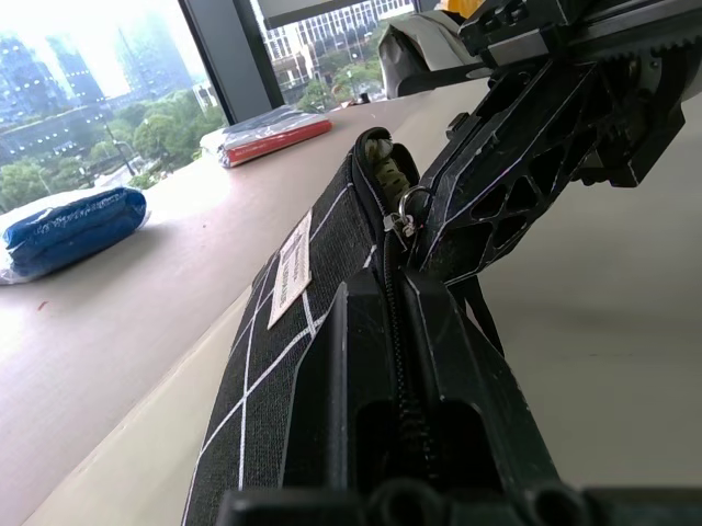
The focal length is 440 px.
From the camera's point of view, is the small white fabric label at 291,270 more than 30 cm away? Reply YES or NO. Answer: NO.
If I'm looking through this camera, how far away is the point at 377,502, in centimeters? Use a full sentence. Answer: The point at 377,502 has a depth from the camera of 5.1 cm.
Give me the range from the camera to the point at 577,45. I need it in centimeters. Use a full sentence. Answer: The camera sees the point at 577,45 at a depth of 11.1 cm.
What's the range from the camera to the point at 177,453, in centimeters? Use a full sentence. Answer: Looking through the camera, the point at 177,453 is about 18.3 cm away.
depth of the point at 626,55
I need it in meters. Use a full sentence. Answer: In this image, the depth of the point at 626,55 is roughly 0.104 m.
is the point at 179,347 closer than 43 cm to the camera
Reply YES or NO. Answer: YES.
